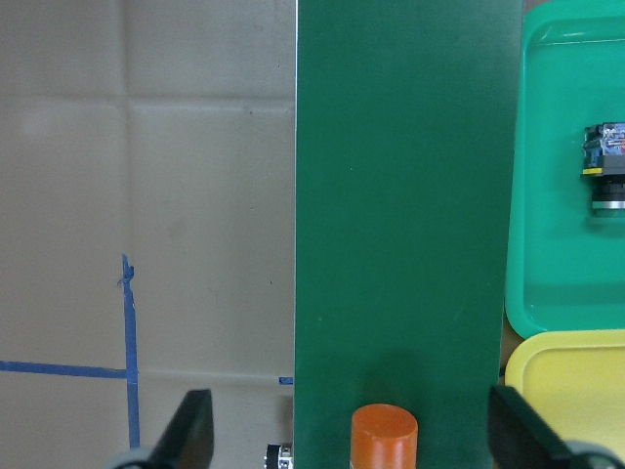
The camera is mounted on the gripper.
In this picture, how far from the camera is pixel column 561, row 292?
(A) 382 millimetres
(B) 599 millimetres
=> (A)
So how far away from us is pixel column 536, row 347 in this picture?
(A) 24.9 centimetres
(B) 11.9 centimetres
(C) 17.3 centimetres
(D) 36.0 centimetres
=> (D)
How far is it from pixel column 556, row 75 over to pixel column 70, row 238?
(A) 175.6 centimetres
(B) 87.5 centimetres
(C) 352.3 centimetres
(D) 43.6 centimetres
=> (D)
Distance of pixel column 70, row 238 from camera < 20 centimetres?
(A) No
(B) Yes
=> (A)
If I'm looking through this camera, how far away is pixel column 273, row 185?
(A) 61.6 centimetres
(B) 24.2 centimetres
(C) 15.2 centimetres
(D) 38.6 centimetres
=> (D)
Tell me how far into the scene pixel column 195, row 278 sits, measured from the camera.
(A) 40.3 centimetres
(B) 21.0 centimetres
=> (A)
